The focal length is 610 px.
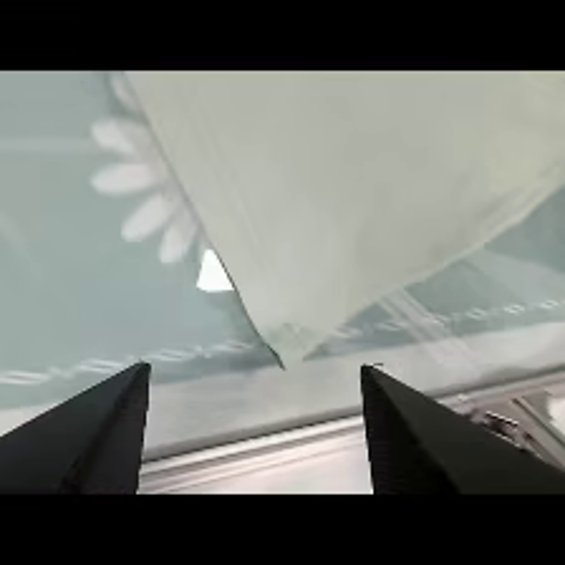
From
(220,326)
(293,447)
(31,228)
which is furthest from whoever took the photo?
(293,447)

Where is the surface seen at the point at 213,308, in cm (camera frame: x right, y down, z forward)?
(-2.5, 0.8, 30.4)

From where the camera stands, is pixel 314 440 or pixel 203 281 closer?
pixel 203 281

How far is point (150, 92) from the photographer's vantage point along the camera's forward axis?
0.769 ft

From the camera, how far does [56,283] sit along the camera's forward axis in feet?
0.849

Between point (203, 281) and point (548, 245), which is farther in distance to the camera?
point (548, 245)

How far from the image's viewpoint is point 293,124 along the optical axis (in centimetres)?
26.9

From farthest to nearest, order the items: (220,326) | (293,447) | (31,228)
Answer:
(293,447), (220,326), (31,228)

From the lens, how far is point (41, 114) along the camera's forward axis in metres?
0.221

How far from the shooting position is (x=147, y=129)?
0.241 meters

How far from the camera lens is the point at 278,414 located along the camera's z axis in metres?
0.373

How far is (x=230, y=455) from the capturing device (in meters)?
0.371

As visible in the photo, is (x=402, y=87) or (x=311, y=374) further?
(x=311, y=374)

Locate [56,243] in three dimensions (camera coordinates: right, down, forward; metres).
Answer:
(-0.085, -0.020, 0.249)

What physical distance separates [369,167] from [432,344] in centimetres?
15.3

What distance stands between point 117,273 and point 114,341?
3.8 cm

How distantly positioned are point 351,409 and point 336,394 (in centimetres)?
2.4

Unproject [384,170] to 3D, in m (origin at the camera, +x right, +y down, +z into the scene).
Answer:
(0.060, -0.061, 0.301)

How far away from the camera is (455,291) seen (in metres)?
0.380

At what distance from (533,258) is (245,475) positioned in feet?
0.772

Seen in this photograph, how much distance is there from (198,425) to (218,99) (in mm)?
184

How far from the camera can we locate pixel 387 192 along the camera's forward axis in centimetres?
30.9
